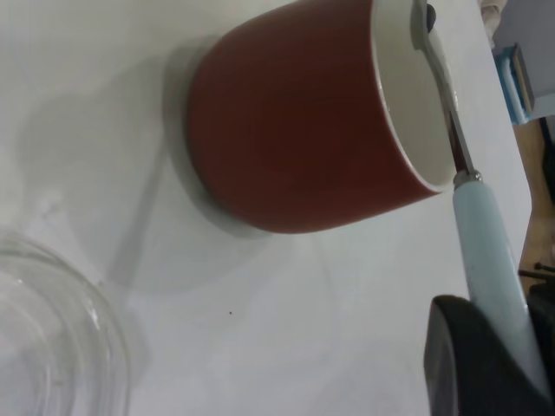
What depth would a depth sensor at the camera report for the surface at [318, 101]?
174 millimeters.

What's the z-distance of the surface at [17, 138] from the camera?
163 millimeters.

Could you work out the distance between the surface at [283, 373] and the surface at [24, 178]?
144 millimeters.

Please report the distance between the lens and the surface at [283, 373].
248 millimeters.

Which is closest to the camera between the surface at [118, 27] and the surface at [24, 178]?
The surface at [24, 178].

For this image, determine the depth of the surface at [195, 308].
211 millimeters.

Distance of the surface at [53, 259] relative to the surface at [318, 101]?
98 millimeters.

